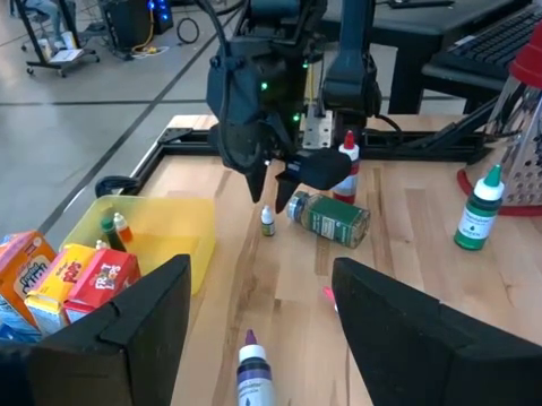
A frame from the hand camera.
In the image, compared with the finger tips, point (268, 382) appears lower.
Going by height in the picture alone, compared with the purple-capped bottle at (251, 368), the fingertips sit higher.
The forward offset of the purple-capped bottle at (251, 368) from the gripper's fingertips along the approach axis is 19.7 centimeters.
